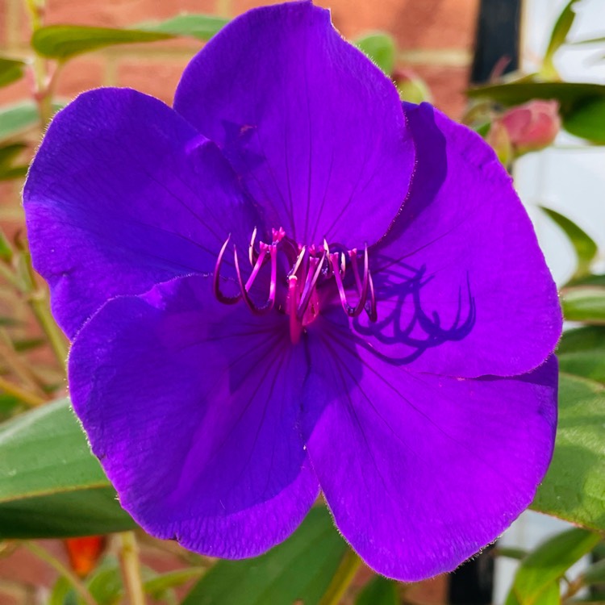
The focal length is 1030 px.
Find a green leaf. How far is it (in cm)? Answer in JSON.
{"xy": [86, 39], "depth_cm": 23.8}
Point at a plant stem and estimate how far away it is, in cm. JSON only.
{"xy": [42, 308], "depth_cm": 25.0}
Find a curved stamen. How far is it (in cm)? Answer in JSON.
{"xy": [254, 276], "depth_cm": 16.9}
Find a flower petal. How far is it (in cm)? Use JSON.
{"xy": [195, 416], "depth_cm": 16.0}
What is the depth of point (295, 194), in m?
0.176
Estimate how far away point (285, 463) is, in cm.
16.6
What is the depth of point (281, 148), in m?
0.171
